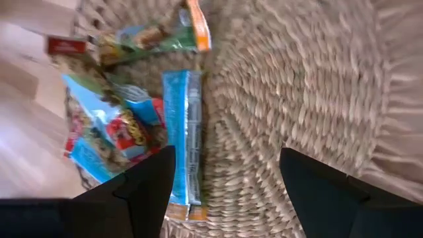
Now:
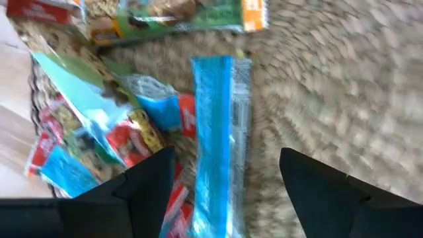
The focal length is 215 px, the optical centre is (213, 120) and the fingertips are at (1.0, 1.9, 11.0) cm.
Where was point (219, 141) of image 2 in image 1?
[179, 131]
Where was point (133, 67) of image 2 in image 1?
[130, 79]
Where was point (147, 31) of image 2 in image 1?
[133, 54]
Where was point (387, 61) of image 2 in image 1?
[300, 69]
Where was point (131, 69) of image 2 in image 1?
[128, 80]
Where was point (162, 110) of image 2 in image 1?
[142, 109]
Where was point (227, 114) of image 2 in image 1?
[184, 111]
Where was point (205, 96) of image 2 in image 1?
[169, 98]
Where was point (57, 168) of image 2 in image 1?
[80, 152]
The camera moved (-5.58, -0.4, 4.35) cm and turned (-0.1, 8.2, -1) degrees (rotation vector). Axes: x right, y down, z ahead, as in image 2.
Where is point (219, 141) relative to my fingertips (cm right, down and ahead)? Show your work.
Match in image 1: (179, 131)
Lens distortion: small
Without the rotation = (179, 131) rotated by (0.1, -8.2, 1) degrees = (146, 130)
Disparity in x = 146 - 219 = -73 px
Pixels from centre = 146 - 213 = -67 px
Depth = (focal length * move right - pixels from centre * move ahead) / disparity = (215 * (-5.58) - (-67) * 4.35) / (-73) = (-1199.7 - (-291.45)) / (-73) = -908.25 / (-73) = 12.4 cm
Right of the camera = (x - centre x) * depth / focal length = (219 - 213) * 12.4 / 215 = 0.3 cm
Down from the camera = (y - centre y) * depth / focal length = (141 - 120) * 12.4 / 215 = 1.2 cm
From the fingertips = (right, down, depth) - fingertips = (0.3, 1.2, 12.4) - (1.0, 1.9, 11.0) = (-0.7, -0.7, 1.4) cm
If I closed now, would that point be between the fingertips? no
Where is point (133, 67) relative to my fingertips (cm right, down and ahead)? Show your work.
Match in image 1: (130, 79)
Lens distortion: small
Without the rotation = (130, 79) rotated by (0.1, -8.2, 1) degrees = (93, 74)
Disparity in x = 93 - 133 = -40 px
Pixels from centre = 93 - 213 = -120 px
Depth = (focal length * move right - pixels from centre * move ahead) / disparity = (215 * (-5.58) - (-120) * 4.35) / (-40) = (-1199.7 - (-522)) / (-40) = -677.7 / (-40) = 16.9 cm
Right of the camera = (x - centre x) * depth / focal length = (133 - 213) * 16.9 / 215 = -6.3 cm
Down from the camera = (y - centre y) * depth / focal length = (67 - 120) * 16.9 / 215 = -4.2 cm
From the fingertips = (right, down, depth) - fingertips = (-6.3, -4.2, 16.9) - (1.0, 1.9, 11.0) = (-7.3, -6.1, 5.9) cm
If I closed now, would that point be between the fingertips? no
